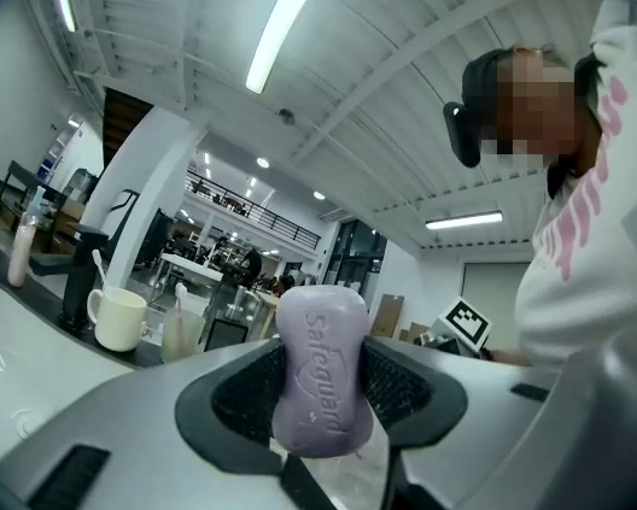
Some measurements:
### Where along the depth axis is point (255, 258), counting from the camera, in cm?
485.0 cm.

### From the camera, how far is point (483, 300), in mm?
2942 mm.

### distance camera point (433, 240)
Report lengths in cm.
373.6 cm.

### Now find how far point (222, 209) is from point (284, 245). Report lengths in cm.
242.8 cm.

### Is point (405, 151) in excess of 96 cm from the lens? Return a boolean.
True

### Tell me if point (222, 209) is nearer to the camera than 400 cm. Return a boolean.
False

